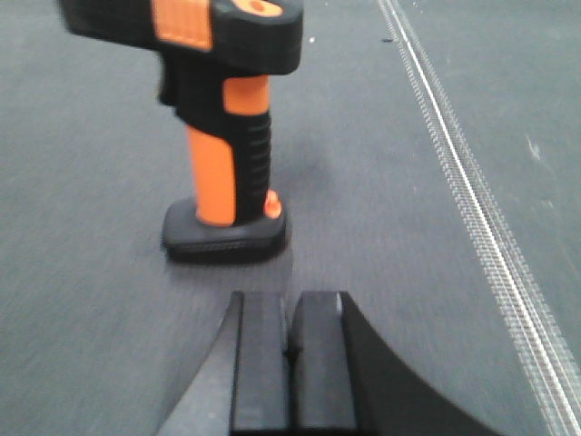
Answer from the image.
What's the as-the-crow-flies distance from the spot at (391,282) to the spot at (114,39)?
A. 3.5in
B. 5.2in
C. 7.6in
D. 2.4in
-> C.
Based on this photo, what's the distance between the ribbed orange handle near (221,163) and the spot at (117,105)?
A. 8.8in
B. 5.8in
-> A.
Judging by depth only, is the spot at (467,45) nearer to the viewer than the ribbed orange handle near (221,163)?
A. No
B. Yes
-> A.
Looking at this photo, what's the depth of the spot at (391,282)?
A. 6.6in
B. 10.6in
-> B.
